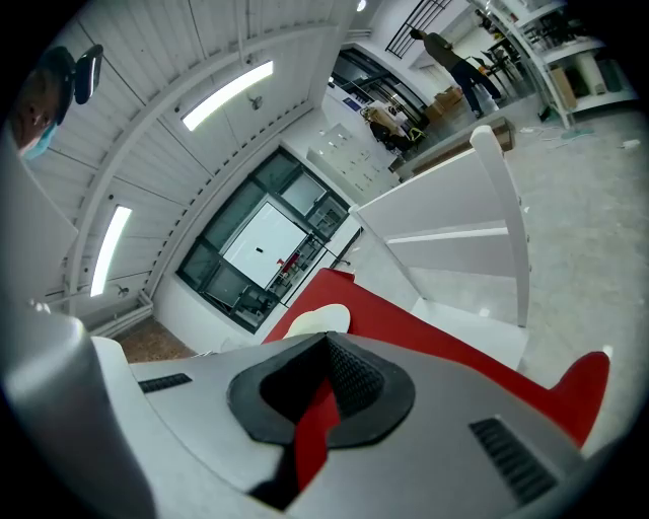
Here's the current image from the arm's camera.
The surface at (208,146) closer than the surface at (251,304)? Write 1 for yes and 0 for no. 1
Estimate the camera's range to the surface at (206,280). Report lengths in feet. Answer in a sentence. Its depth is about 7.2 ft.
Is the surface at (209,277) more distant from the camera than 10 ft? Write 1 for yes and 0 for no. 0
which one closer to camera, the surface at (386,159) or the surface at (193,166)? Tell me briefly. The surface at (193,166), it seems.
Work out how far the surface at (290,275) is from the camera's viewpoint. Report lengths in feet. Answer in a sentence. The surface at (290,275) sits about 8.2 ft away.
How distant is the surface at (251,304) from the surface at (386,159) (feet)? Tell me briefly. Best guess: 11.5 ft.
